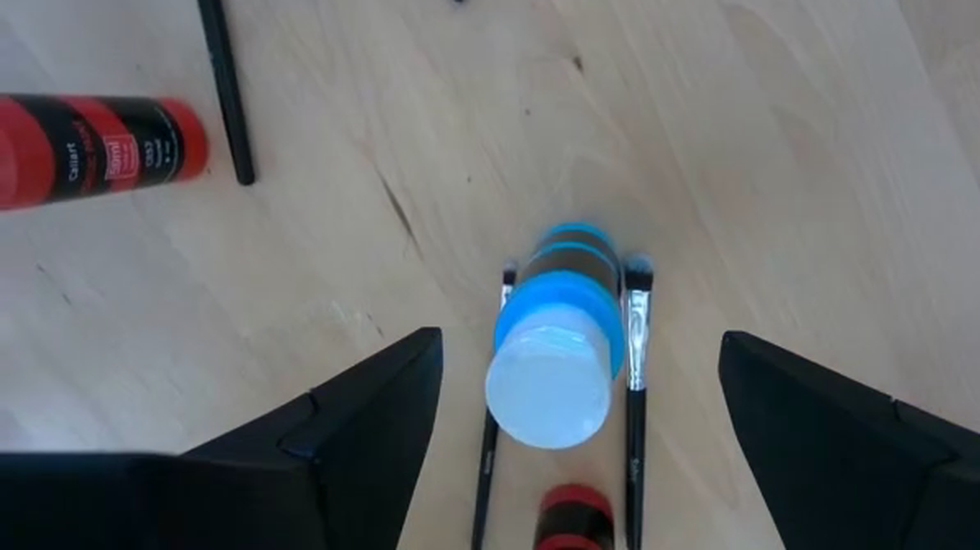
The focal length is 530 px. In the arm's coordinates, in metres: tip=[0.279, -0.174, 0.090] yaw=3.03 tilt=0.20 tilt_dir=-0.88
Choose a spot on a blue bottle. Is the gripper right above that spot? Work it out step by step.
Blue bottle: at (550, 376)
Going straight down, the gripper lands at: (579, 351)
Gap right in the picture ≈ -0.005 m
Gap up in the picture ≈ -0.006 m
Picture right, in the arm's axes = (cos(yaw), sin(yaw)) = (cos(3.03), sin(3.03)) = (-0.994, 0.111)
Picture up, in the arm's axes = (-sin(yaw), cos(yaw)) = (-0.111, -0.994)
Move = gap right · picture right + gap up · picture up = -0.005 · (-0.994, 0.111) + (-0.006) · (-0.111, -0.994) = (0.006, 0.005) m
New position = tip + move = (0.279, -0.174) + (0.006, 0.005) = (0.285, -0.169) m
Distance to move = √(0.006² + 0.005²) = 0.008 m
Lined up (within 0.02 m)? 0.008 < 0.02, so yes
